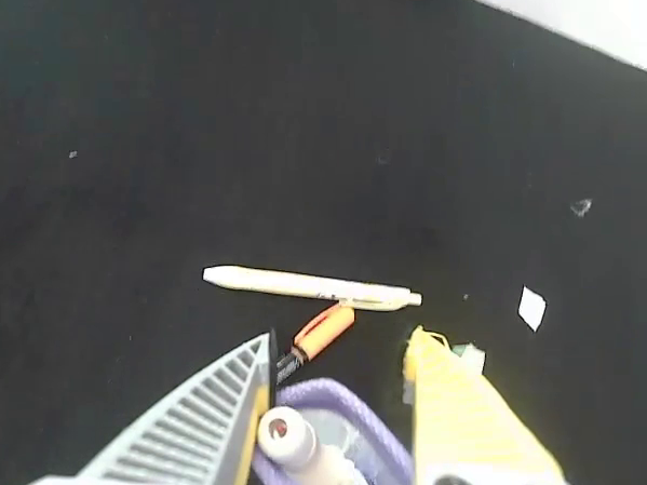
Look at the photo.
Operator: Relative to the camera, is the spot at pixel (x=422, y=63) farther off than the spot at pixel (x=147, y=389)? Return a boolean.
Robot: true
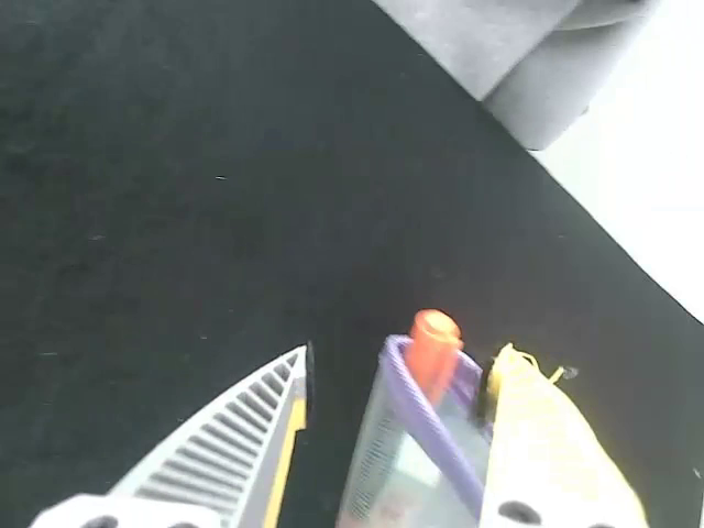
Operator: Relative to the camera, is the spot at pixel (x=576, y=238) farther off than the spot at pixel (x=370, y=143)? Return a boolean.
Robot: true
